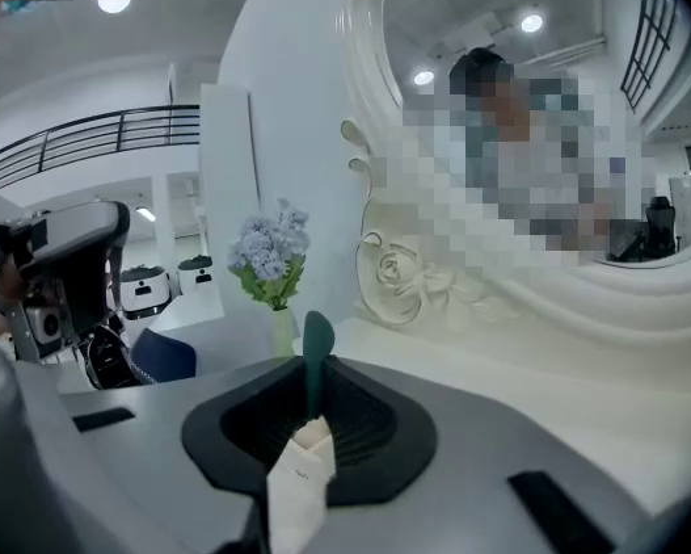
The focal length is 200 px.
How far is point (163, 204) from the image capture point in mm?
2018

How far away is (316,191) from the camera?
420 mm

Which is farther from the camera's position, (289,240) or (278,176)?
(278,176)

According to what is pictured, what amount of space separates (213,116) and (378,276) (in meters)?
1.049

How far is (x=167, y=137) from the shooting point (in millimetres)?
1925

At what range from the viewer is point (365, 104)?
0.213 meters

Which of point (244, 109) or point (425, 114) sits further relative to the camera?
point (244, 109)

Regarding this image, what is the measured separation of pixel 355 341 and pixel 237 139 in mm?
992

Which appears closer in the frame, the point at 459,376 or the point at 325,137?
the point at 459,376

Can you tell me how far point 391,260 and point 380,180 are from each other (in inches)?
4.08

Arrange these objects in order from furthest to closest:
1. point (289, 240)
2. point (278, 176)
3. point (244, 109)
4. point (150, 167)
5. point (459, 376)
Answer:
point (150, 167) → point (244, 109) → point (278, 176) → point (289, 240) → point (459, 376)

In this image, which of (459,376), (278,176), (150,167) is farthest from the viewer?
(150,167)

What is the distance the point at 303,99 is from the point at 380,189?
367mm

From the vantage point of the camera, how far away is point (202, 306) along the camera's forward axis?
91.7cm

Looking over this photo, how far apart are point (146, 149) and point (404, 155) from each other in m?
3.729

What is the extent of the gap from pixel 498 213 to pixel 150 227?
4491 millimetres

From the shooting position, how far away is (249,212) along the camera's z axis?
0.784 metres

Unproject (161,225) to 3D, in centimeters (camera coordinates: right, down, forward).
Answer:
(-256.2, -69.0, 204.0)

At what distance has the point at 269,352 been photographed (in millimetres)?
893

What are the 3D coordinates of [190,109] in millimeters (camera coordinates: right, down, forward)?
(-2557, -2825, 2067)

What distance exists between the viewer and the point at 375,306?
30.7 cm

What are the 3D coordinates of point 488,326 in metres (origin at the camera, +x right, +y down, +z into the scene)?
(0.148, 0.052, 0.185)

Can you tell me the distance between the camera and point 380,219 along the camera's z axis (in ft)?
0.867
